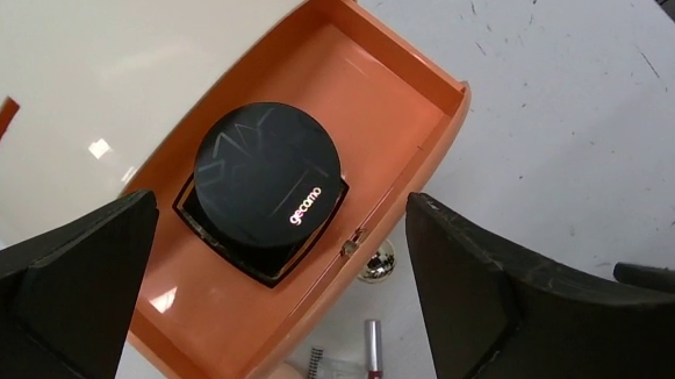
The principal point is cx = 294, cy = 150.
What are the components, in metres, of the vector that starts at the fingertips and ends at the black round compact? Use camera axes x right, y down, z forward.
(-0.005, -0.004, 0.037)
